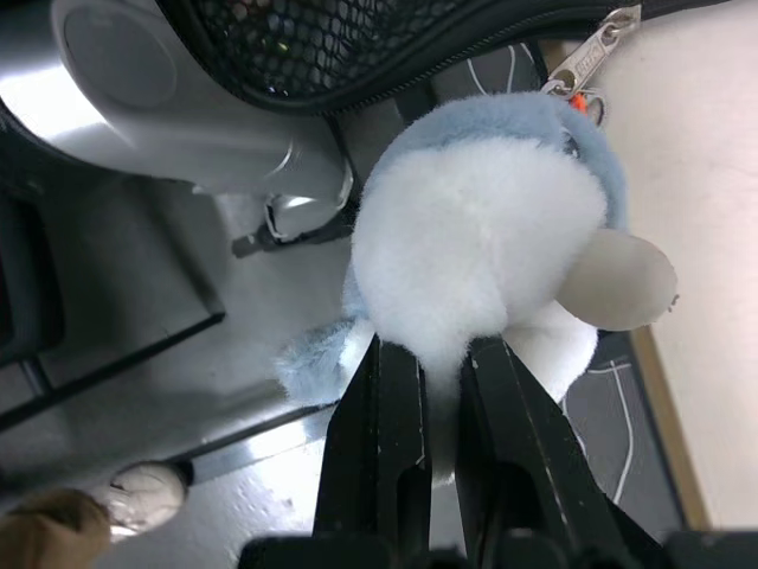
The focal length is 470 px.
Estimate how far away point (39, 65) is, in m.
0.209
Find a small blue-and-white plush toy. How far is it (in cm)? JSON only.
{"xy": [490, 231], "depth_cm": 8.1}
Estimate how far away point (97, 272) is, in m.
0.887
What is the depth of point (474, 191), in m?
0.081
